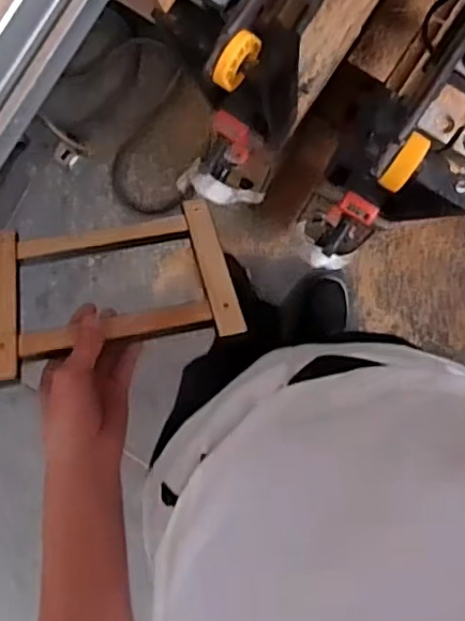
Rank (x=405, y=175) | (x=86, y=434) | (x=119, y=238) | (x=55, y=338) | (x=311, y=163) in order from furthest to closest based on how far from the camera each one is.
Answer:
(x=311, y=163)
(x=119, y=238)
(x=55, y=338)
(x=86, y=434)
(x=405, y=175)

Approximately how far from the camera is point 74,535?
520 millimetres

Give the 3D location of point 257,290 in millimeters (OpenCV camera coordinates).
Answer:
(60, -55, 1524)

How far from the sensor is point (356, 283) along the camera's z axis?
150.6 centimetres

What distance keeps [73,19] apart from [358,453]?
0.845 ft

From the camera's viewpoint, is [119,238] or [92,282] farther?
[92,282]

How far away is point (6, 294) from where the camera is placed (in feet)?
2.006

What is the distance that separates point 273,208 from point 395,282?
0.340m

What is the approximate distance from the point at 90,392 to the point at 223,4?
0.345 metres

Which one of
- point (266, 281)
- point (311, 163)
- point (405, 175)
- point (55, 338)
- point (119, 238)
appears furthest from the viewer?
point (266, 281)

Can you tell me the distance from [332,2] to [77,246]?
559 mm

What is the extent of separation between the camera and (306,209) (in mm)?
1231

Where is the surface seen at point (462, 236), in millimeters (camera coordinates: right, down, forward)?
(543, -183, 1492)

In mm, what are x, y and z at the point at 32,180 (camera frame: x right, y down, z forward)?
(-496, -324, 1498)

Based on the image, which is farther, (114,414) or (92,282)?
(92,282)

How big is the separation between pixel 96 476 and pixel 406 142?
36.6 cm

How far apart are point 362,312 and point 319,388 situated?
3.486 ft

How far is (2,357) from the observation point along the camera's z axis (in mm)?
588

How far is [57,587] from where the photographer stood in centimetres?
50.0

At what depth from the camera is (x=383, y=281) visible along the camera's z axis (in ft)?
4.957

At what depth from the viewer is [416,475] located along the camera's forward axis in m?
0.290

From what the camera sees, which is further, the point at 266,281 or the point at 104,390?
the point at 266,281

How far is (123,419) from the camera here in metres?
0.590
